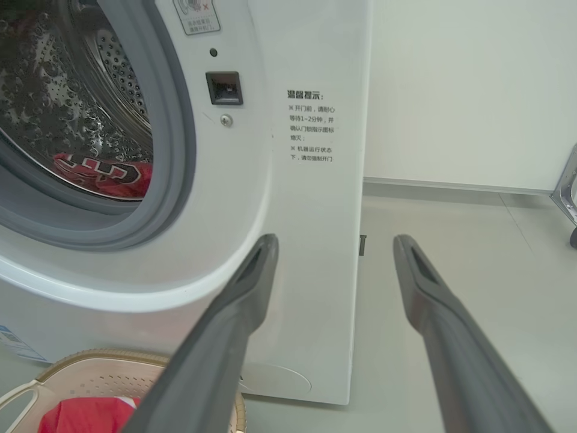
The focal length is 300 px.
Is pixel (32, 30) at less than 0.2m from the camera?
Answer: no
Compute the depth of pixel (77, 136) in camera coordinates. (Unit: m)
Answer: 0.505
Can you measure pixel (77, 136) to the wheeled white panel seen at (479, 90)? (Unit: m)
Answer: 0.801
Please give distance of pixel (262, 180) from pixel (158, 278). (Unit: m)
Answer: 0.183
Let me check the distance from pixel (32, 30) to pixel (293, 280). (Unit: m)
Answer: 0.543
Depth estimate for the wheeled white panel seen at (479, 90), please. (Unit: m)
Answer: 0.619
